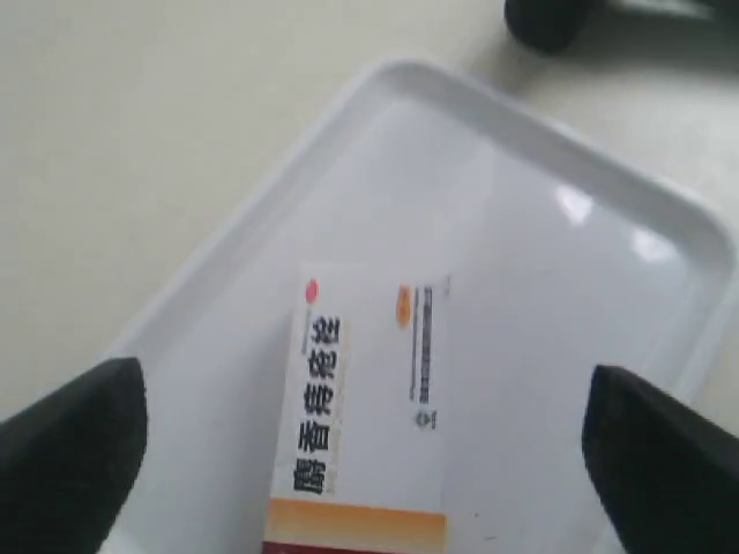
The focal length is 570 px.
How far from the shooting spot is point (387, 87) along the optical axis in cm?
29.8

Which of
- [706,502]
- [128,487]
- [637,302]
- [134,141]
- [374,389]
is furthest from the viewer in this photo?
[134,141]

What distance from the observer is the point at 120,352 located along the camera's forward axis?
0.771ft

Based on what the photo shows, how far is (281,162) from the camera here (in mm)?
280

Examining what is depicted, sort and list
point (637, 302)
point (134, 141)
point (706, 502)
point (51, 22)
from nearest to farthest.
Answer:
1. point (706, 502)
2. point (637, 302)
3. point (134, 141)
4. point (51, 22)

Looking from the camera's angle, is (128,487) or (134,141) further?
(134,141)

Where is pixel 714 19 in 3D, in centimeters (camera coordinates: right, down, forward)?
(18.7, -12.5, 30.9)

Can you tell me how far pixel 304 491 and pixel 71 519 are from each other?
0.10 m

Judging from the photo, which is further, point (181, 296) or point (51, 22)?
point (51, 22)

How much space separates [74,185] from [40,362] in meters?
0.09

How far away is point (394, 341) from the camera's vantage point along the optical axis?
8.09 inches

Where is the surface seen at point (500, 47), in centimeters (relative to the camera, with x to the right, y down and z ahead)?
(7.2, -11.1, 31.1)

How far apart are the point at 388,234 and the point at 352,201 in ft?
0.08

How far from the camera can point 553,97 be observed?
0.967 ft

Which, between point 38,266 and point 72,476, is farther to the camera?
point 38,266

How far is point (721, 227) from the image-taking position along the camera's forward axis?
0.26 m

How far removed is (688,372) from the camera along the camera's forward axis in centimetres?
22.8

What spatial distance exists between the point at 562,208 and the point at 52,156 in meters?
0.25

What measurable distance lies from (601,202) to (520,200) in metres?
0.04

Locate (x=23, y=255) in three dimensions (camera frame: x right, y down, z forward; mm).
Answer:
(-159, 2, 266)

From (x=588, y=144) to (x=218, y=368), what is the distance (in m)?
0.20

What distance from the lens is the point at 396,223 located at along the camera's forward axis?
265 millimetres

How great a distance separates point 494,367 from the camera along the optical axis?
0.23m
